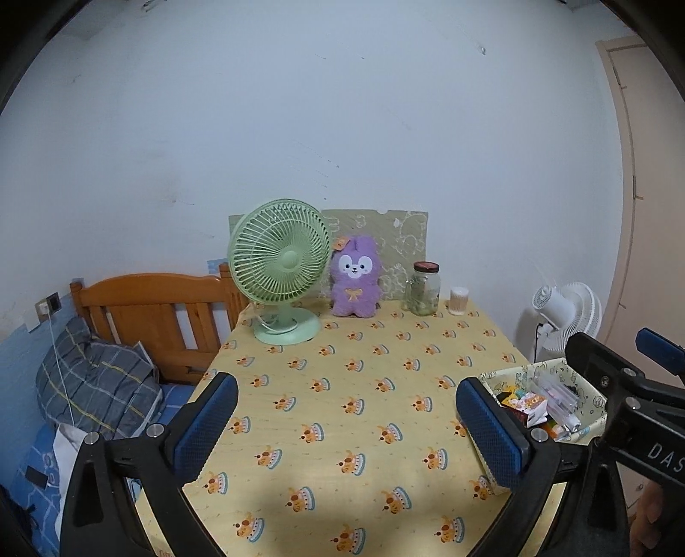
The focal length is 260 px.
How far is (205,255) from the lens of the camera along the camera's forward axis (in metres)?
0.752

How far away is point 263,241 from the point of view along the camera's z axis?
465mm

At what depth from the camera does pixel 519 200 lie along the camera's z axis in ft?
2.323

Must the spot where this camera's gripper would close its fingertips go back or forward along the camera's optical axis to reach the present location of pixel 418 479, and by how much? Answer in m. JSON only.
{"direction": "forward", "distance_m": 0.150}

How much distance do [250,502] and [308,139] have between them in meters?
0.809

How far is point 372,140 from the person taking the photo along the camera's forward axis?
647 millimetres

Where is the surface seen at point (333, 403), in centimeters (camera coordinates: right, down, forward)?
(-2.0, 17.8, 42.7)

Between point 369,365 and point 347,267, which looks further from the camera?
point 347,267

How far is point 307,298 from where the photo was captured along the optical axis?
2.692 ft

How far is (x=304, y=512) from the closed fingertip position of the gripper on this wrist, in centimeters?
25.1

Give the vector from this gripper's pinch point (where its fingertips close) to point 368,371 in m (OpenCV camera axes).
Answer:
(0.046, 0.108, 0.378)

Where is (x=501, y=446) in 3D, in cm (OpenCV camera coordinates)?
(5.0, 4.7, 6.4)

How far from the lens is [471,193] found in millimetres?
707

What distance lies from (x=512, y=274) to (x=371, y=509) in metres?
0.871

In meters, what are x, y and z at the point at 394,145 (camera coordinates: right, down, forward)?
(0.141, -0.441, 0.653)

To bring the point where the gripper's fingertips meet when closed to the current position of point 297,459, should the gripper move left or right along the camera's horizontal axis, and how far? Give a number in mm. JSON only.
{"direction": "left", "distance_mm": 66}

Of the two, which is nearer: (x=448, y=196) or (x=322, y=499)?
(x=322, y=499)

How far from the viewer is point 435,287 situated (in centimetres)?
70.4

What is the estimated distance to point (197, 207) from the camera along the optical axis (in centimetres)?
69.3

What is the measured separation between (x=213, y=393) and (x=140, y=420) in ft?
2.928

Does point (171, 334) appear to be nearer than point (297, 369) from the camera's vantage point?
No

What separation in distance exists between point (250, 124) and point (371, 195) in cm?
42.4

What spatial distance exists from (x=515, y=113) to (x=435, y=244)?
0.578 metres

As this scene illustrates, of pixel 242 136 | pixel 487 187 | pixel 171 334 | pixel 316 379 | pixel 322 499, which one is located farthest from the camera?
pixel 171 334

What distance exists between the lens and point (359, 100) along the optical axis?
1.955ft

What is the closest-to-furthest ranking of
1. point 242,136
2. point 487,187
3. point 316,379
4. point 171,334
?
point 316,379, point 242,136, point 487,187, point 171,334

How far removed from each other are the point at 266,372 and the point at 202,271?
0.473 m
